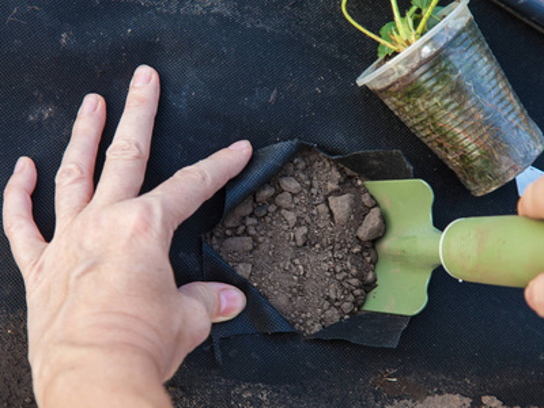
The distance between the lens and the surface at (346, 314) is 0.49 metres.
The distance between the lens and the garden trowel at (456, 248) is 0.41 metres.
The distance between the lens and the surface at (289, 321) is 0.49 metres.
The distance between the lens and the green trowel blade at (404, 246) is 0.47 metres.
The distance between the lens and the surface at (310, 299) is 0.49 metres.
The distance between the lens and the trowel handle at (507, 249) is 0.37 metres.
